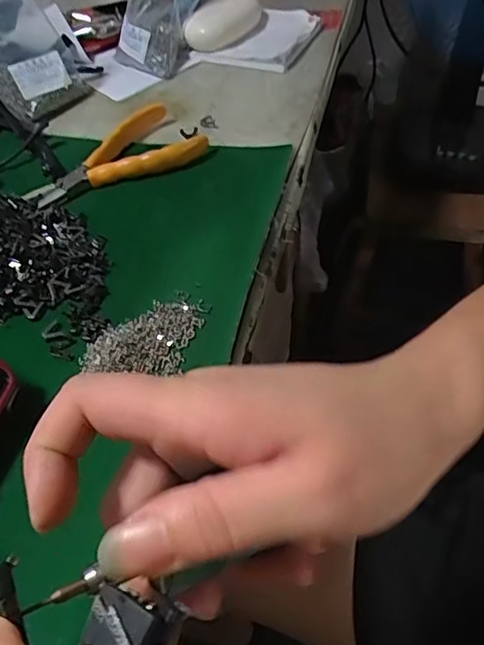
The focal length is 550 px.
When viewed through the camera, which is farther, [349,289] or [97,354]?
[349,289]

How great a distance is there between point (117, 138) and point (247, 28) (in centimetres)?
23.5

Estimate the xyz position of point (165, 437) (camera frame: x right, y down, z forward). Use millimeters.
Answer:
(-22, 33, 160)

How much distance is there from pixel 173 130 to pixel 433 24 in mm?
534

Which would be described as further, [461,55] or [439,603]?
[461,55]

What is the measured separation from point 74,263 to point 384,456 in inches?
10.56

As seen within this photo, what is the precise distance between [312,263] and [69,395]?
2.462 feet

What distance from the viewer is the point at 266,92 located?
1.648 ft

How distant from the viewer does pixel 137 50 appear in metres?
0.537

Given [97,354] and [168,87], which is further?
[168,87]

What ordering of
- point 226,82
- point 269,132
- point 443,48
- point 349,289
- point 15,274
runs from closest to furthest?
point 15,274 → point 269,132 → point 226,82 → point 443,48 → point 349,289

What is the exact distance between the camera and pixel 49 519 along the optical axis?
0.165 metres

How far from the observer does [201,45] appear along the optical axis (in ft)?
1.847

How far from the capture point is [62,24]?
1.812ft

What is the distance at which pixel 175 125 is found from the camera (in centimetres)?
47.9

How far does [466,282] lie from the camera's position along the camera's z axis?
3.535ft

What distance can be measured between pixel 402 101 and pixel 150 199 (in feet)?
2.827

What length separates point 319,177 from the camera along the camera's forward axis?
942mm

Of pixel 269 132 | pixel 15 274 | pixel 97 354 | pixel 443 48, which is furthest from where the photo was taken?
pixel 443 48

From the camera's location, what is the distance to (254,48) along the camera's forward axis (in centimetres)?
55.2

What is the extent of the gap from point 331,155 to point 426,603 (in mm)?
707

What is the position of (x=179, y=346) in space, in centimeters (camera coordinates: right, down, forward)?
(-3.7, 1.4, 32.1)

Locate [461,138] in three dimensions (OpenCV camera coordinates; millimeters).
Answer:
(442, -370, 1105)
